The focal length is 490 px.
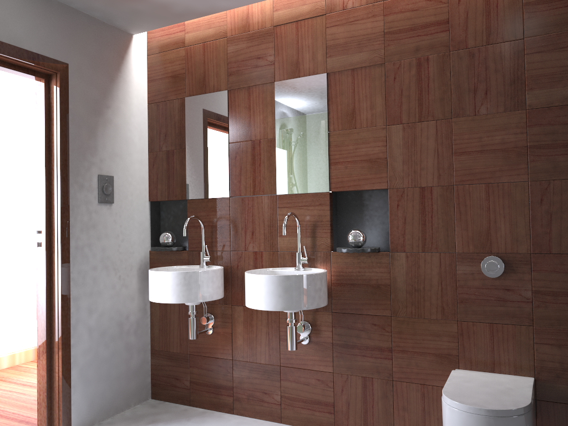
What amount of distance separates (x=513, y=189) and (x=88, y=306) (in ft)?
7.46

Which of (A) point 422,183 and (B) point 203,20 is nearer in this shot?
(A) point 422,183

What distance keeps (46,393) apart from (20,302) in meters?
1.77

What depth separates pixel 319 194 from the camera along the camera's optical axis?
2637 millimetres

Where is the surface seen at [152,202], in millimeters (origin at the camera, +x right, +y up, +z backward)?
(-862, 71, -3220)

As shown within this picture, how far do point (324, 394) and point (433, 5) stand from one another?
2045mm

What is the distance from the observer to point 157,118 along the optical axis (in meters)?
3.17

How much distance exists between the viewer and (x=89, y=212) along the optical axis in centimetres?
277

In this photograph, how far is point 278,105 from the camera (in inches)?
109

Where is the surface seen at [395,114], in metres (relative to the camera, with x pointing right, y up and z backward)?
(0.55, 0.49, -2.45)

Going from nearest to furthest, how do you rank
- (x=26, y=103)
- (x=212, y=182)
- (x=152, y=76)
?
(x=212, y=182)
(x=152, y=76)
(x=26, y=103)

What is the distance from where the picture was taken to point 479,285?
2258mm

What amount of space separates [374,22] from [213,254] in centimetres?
157

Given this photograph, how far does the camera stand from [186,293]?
257 centimetres

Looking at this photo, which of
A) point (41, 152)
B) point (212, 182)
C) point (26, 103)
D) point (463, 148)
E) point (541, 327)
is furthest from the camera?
point (26, 103)

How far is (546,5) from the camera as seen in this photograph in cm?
214

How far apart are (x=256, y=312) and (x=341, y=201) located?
31.3 inches

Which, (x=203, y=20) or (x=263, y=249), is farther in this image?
(x=203, y=20)

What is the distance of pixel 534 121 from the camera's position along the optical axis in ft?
7.08

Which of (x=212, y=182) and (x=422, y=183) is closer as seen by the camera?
(x=422, y=183)

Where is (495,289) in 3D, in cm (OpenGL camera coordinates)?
(96, -35, -223)

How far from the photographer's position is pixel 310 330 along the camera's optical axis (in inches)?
104

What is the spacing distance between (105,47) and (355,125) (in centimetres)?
156
